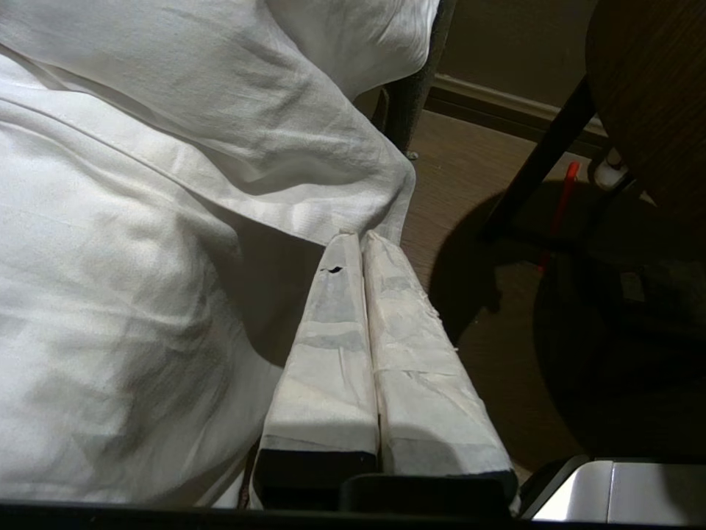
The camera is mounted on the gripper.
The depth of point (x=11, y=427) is 13.1 centimetres.
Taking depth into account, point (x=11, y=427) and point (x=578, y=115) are 54.9 centimetres apart.
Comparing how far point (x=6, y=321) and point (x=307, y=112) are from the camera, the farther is point (x=307, y=112).
